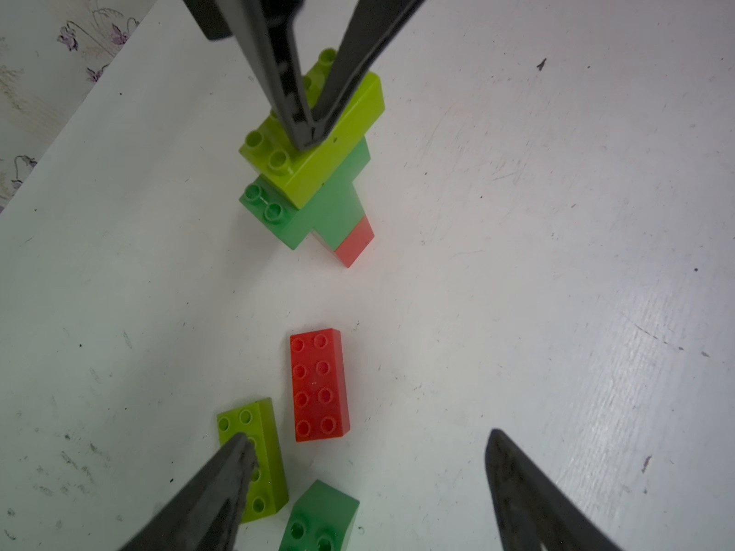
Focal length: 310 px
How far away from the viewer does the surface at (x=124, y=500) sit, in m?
0.231 m
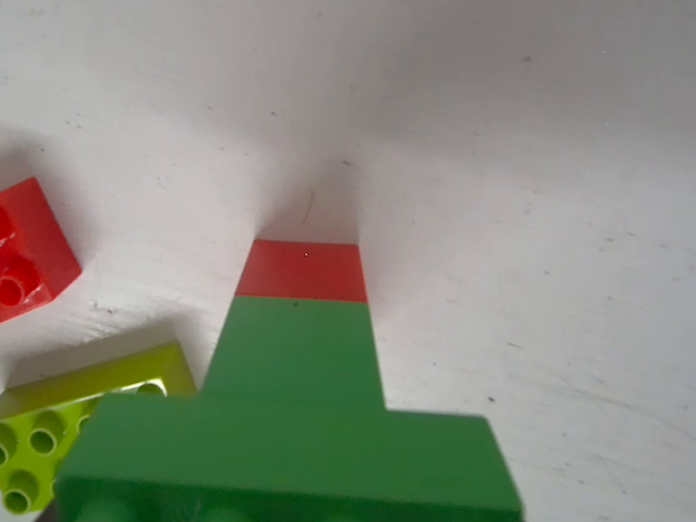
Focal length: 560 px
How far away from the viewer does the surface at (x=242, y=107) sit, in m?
0.145 m
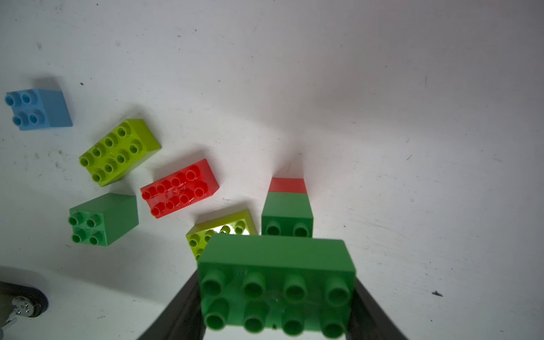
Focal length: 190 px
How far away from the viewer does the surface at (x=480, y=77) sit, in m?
0.160 m
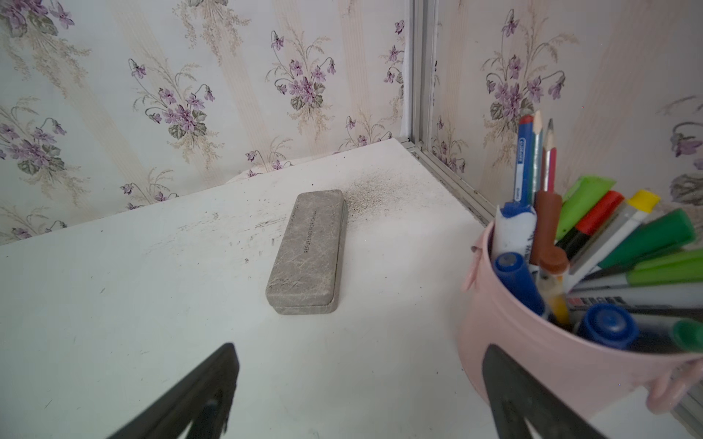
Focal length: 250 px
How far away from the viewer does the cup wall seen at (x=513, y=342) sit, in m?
0.133 m
